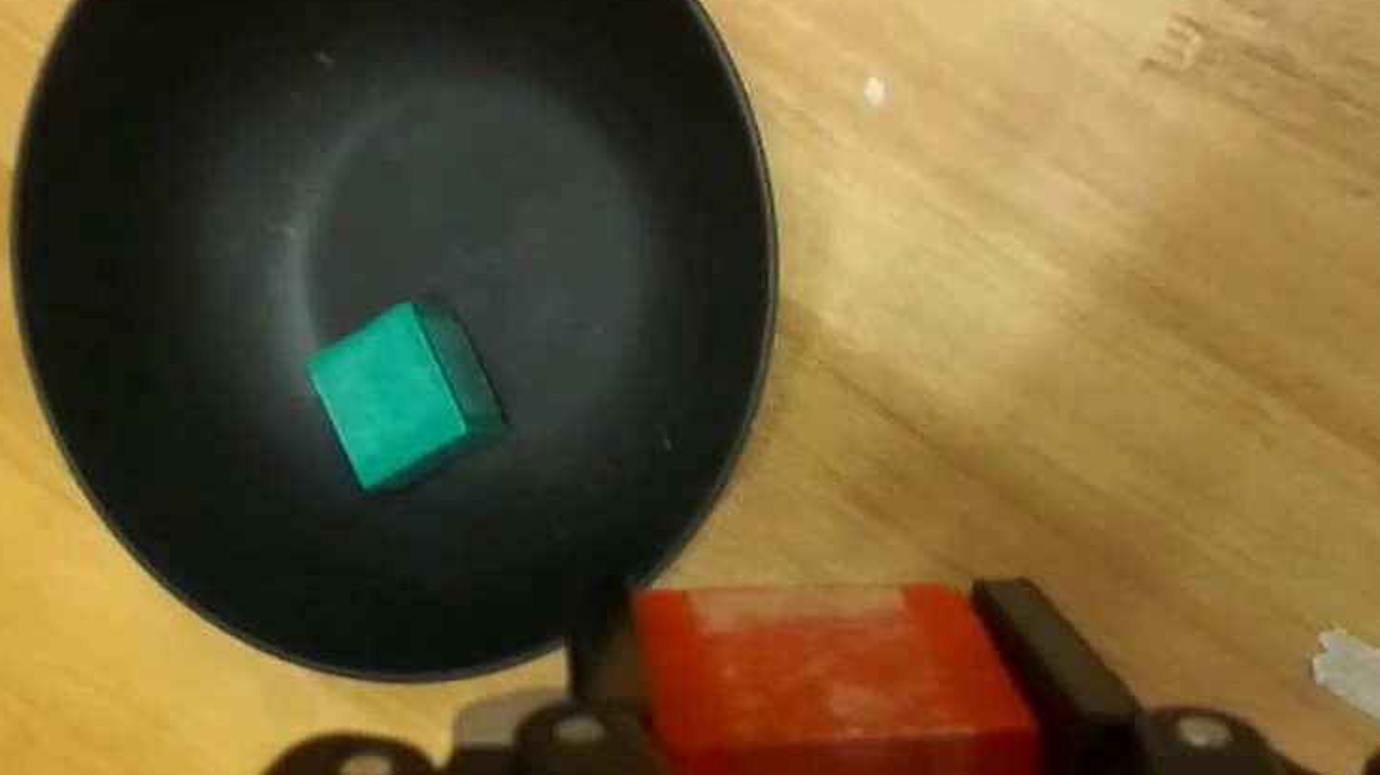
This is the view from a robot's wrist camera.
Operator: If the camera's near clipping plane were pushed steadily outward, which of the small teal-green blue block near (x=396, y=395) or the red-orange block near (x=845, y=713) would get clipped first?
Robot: the red-orange block
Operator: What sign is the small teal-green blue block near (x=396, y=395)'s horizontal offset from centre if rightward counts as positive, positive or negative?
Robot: negative
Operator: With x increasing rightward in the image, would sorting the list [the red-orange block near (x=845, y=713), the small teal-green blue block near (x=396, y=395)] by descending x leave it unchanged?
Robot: yes
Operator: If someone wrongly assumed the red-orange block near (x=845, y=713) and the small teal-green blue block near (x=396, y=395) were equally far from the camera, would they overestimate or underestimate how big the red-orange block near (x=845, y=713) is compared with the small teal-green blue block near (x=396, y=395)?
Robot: overestimate
